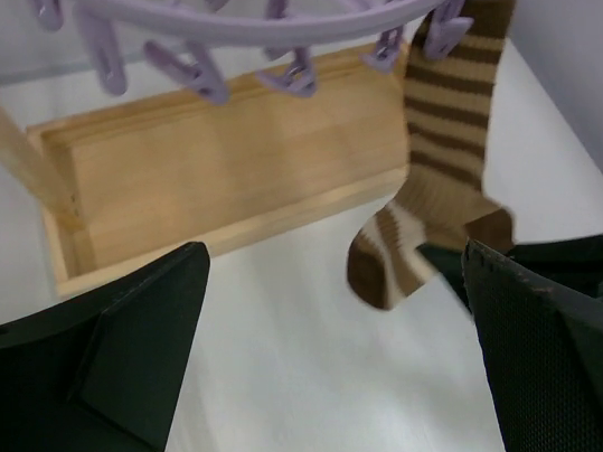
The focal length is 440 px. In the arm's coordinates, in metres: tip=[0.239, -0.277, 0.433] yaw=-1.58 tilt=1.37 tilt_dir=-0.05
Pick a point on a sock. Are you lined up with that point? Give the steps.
Sock: at (448, 140)
Where the gripper would land if lowered straight down: (277, 378)
Gap right in the picture ~ 0.103 m
Gap up in the picture ~ 0.133 m
Picture right, in the arm's axes = (cos(yaw), sin(yaw)) = (cos(-1.58), sin(-1.58)) = (-0.009, -1.000)
Picture up, in the arm's axes = (-sin(yaw), cos(yaw)) = (1.000, -0.009)
Move = gap right * picture right + gap up * picture up = 0.103 * (-0.009, -1.000) + 0.133 * (1.000, -0.009) = (0.132, -0.104) m
Goal = tip + move = (0.239, -0.277) + (0.132, -0.104) = (0.371, -0.381) m
Length of the move = sqrt(0.132**2 + (-0.104)**2) = 0.168 m
Lined up (within 0.02 m)? 0.168 >= 0.02, so no
